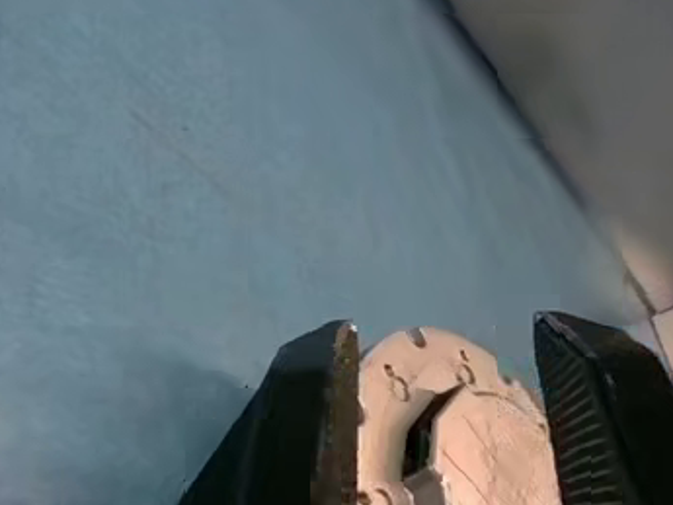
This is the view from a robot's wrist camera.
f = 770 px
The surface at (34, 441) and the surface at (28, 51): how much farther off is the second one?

About 4.1 centimeters.

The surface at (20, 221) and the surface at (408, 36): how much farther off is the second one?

About 34.5 centimeters.

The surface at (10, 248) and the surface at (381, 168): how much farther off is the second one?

About 21.2 centimeters.

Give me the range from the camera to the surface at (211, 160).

Roughly 22.8 centimeters from the viewpoint.

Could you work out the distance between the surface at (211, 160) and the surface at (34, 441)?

Best guess: 11.2 centimeters.

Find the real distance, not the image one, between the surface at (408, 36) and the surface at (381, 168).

Straight line: 17.3 centimeters.

